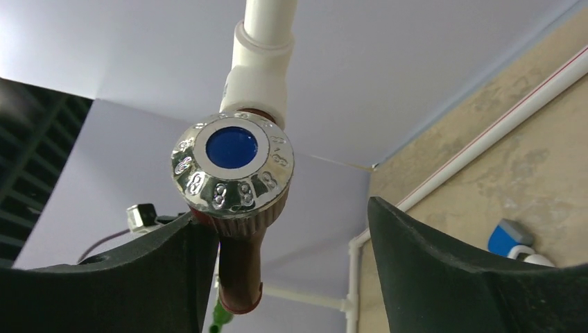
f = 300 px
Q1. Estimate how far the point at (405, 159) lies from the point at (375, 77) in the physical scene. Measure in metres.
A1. 0.254 m

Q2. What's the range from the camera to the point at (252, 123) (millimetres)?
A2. I'd say 96 mm.

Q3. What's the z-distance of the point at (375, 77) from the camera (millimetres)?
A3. 633 mm or so.

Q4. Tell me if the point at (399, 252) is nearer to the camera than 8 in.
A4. Yes

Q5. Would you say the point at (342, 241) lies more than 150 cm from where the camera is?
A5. No

